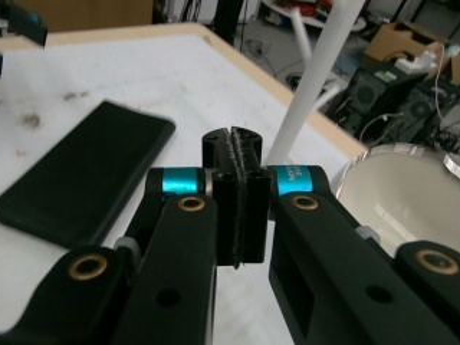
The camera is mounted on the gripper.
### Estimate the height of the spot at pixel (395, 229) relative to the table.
43 millimetres

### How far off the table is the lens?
242 millimetres

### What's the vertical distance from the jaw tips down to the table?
160 millimetres

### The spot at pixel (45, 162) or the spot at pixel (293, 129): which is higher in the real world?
The spot at pixel (293, 129)

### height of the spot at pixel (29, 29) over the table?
93 millimetres

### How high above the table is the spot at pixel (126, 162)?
19 millimetres

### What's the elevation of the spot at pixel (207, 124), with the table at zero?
0 millimetres

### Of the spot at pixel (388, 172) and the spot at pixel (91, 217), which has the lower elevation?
The spot at pixel (91, 217)

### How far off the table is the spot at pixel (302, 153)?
0 millimetres

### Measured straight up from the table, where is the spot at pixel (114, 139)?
18 millimetres

